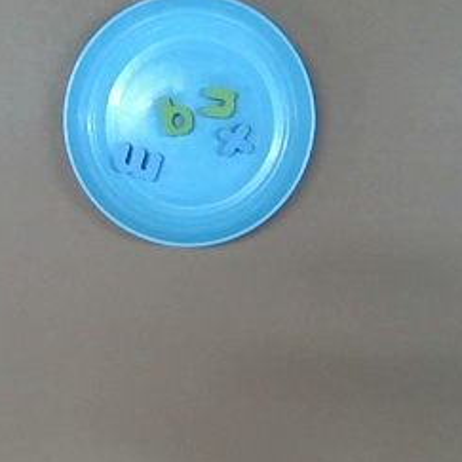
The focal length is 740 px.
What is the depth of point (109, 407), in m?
0.645
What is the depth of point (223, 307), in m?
0.629
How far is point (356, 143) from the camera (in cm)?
60.6
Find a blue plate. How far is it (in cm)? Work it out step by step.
Pixel: (189, 99)
Edge pixels: (100, 208), (279, 29)
Size in pixels = √((279 − 100)² + (208 − 29)²) = 253 px
Actual size ≈ 19.9 cm
Depth = focal length × actual size / size in pixels = 740 × 19.9 / 253 = 58.2 cm
